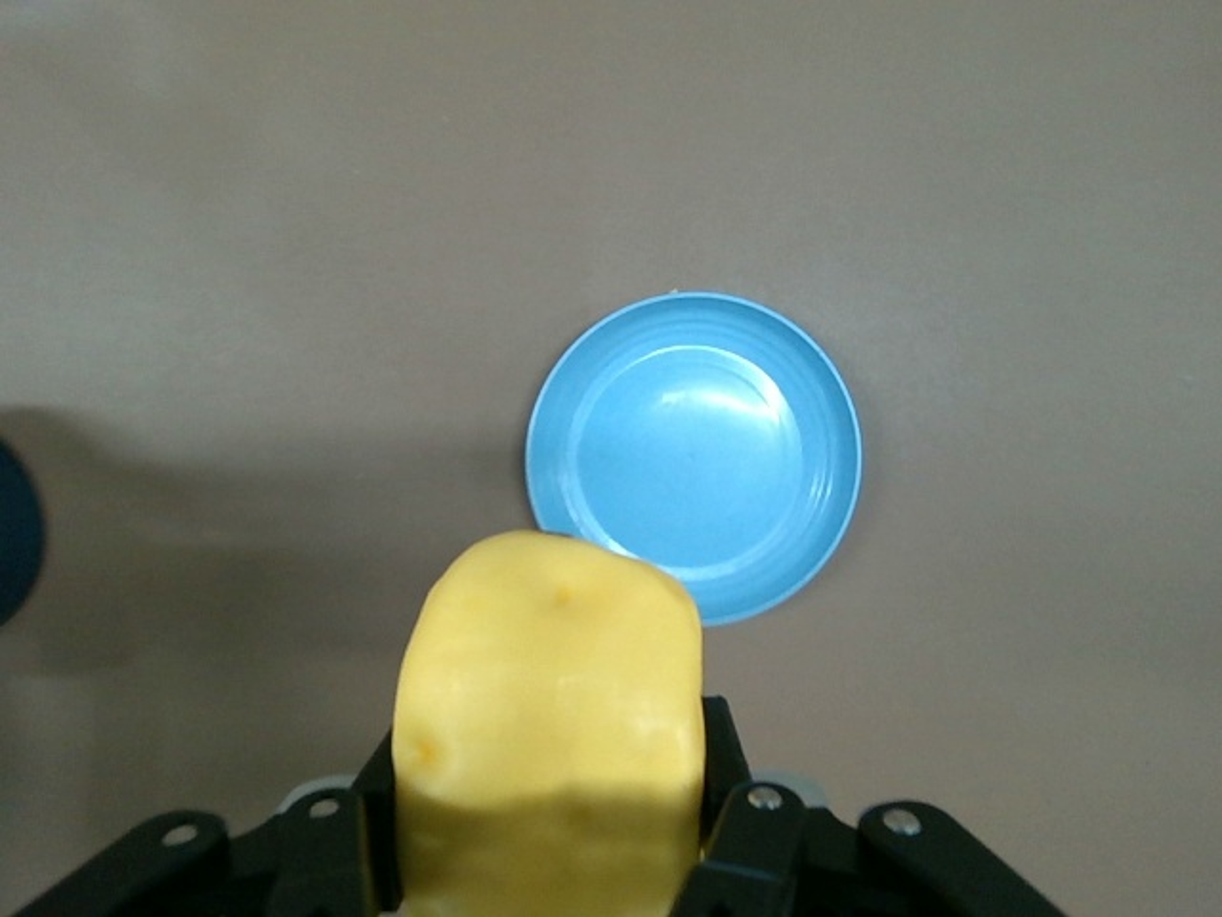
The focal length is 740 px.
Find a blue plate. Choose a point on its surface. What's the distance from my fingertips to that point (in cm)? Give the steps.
Where the fingertips would meet: pixel (566, 730), depth: about 16.4 cm
Blue plate: pixel (694, 438), depth: about 44.7 cm
Forward = object depth - fingertip depth = 44.7 - 16.4 = 28.3 cm
Right of the fingertips: about 5.8 cm
Down from the fingertips: about -7.4 cm
Total distance = sqrt(forward^2 + right^2 + down^2) = sqrt(28.3^2 + 5.8^2 + (-7.4)^2) = 29.8 cm
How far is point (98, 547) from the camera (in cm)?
48.1
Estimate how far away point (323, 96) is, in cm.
45.0
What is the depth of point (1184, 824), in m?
0.46
